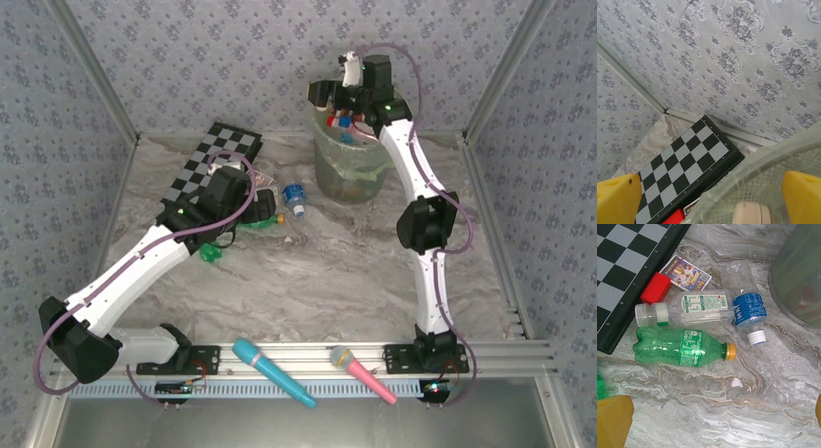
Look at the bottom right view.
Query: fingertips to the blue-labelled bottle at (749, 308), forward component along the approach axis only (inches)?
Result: About 9.5 in.
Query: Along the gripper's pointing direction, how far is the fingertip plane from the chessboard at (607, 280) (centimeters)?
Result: I'd say 23.8 cm.
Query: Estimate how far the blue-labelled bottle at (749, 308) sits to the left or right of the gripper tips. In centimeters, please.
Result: Probably 4.5 cm right.
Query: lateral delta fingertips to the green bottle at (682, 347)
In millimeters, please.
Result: My estimate is 61 mm left.
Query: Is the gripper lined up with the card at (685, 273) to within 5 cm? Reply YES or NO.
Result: NO
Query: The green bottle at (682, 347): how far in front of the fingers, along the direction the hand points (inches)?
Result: Roughly 6.7 in ahead of the tips.
